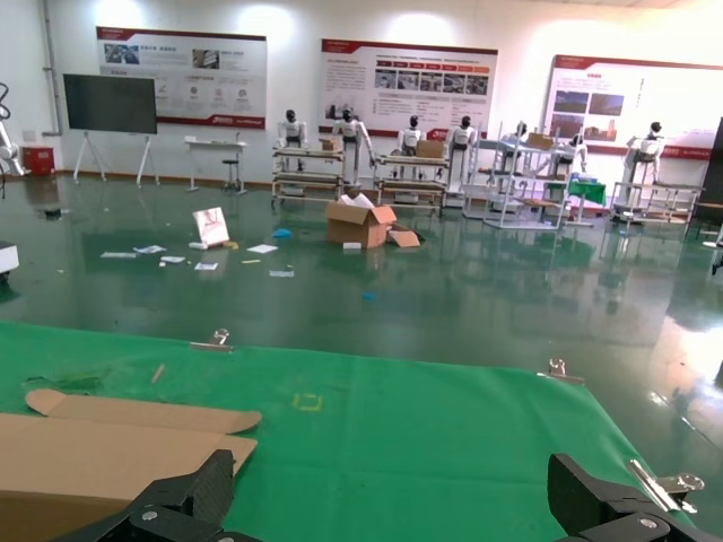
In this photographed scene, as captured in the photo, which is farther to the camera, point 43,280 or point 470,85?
point 470,85

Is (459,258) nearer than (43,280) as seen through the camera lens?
No

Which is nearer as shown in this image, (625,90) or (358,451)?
(358,451)

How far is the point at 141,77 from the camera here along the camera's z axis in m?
7.55

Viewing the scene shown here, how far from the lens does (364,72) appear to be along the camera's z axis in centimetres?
748.7

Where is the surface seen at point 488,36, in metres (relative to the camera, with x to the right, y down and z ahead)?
(2.055, -3.915, 7.239)

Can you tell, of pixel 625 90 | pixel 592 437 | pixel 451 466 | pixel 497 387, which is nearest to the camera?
pixel 451 466

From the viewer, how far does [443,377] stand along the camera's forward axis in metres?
0.72

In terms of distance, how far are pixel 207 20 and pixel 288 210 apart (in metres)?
3.81

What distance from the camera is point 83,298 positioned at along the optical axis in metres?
2.73

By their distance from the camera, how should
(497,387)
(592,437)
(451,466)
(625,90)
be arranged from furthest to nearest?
(625,90), (497,387), (592,437), (451,466)

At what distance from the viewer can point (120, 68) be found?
7495mm

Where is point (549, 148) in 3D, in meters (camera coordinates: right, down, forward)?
(2.656, -1.796, 6.299)

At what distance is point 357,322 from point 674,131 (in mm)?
7070

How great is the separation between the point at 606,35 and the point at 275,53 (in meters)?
5.41

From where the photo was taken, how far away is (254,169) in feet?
26.43

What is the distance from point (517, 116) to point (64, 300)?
718.3 cm

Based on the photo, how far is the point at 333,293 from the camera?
10.695 feet

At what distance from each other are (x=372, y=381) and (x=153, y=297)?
255.8 cm

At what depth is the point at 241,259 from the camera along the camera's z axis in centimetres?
387.4

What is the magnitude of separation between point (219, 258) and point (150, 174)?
5193 millimetres

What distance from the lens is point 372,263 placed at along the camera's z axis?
160.63 inches

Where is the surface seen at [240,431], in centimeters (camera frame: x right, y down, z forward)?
(-15.5, 19.8, 55.4)
